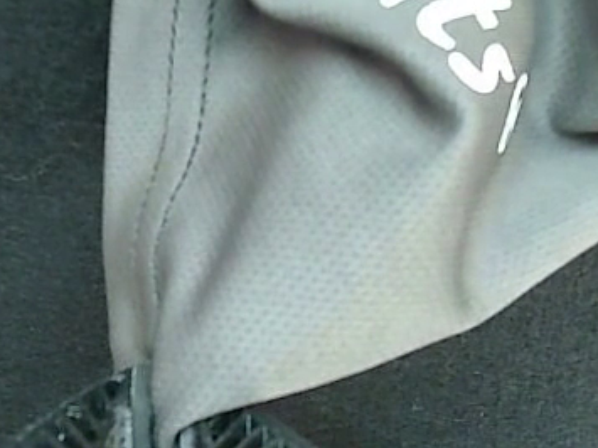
Determine the distance from the grey hem seen at <376, 164> to pixel <223, 86>. Measure in centimeters. Tell me briefly.
Straight line: 3.3 cm.
Determine the distance from pixel <36, 140> to pixel <357, 101>. Measure in centimeters. Tell me briefly.
Straight line: 7.3 cm.
Determine the distance from pixel <383, 7> to pixel <583, 68>. Measure in centimeters. Tell me briefly.
Straight line: 4.6 cm.
Determine the distance from pixel <539, 22> to pixel <34, 9>. Measure in centimeters. Tell me briefly.
Straight line: 10.2 cm.
